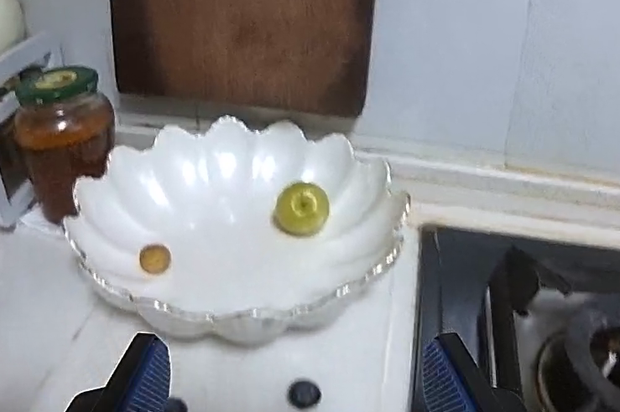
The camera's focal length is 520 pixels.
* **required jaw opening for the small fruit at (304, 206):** 4.6 centimetres
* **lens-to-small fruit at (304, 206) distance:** 45.1 centimetres
